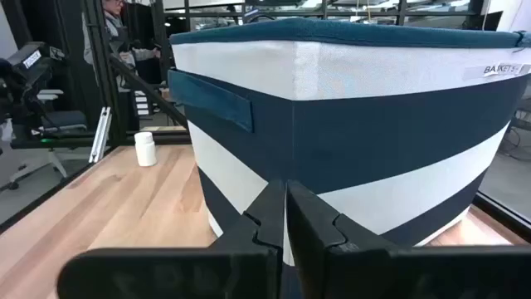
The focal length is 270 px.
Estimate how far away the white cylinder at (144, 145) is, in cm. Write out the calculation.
Real size ≈ 7.4 cm
Endpoints: (143, 132), (147, 165)
Size in the image = √((147 − 143)² + (165 − 132)²) = 33 px
Depth = focal length × real size / size in the image = 270 × 7.4 / 33 = 60.5 cm
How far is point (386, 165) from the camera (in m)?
0.198
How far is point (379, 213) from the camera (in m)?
0.226
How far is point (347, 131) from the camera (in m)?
0.165
